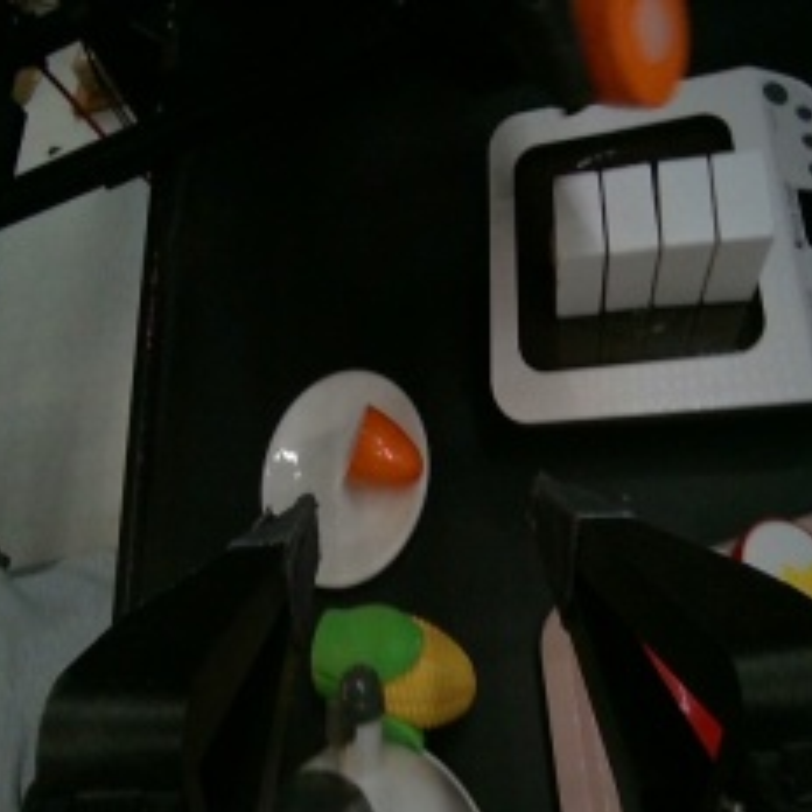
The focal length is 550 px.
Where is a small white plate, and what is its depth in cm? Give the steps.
Pixel: (362, 530)
Endpoints: (298, 400), (403, 544)
Apparent size = √((403 − 298)² + (544 − 400)²) = 178 px
True size ≈ 9.5 cm
Distance = focal length × true size / apparent size = 550 × 9.5 / 178 = 29.4 cm
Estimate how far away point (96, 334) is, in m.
1.416
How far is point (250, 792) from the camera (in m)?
0.102
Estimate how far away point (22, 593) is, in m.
0.602
